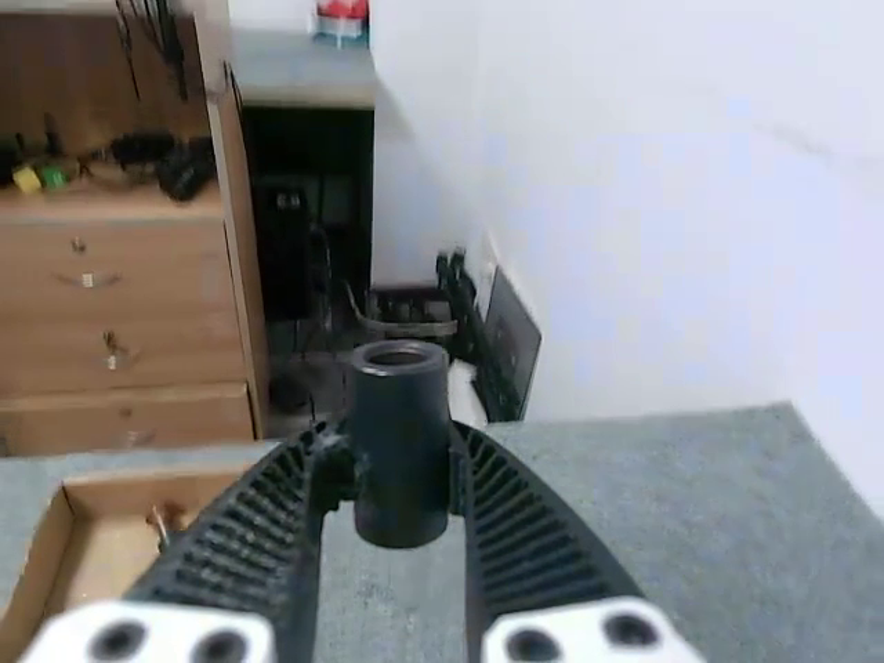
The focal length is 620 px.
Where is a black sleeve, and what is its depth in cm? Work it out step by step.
Location: (402, 416)
Opposite edges: (351, 444), (449, 444)
Apparent span = 449 − 351 = 98 px
Physical span ≈ 1.9 cm
Distance from the camera = focal length × physical span / apparent span = 620 × 1.9 / 98 = 12.0 cm
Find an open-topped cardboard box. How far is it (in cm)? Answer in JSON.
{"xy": [40, 551], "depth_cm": 41.5}
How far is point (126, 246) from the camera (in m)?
1.07
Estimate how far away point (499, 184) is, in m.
1.33
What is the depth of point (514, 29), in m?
1.17
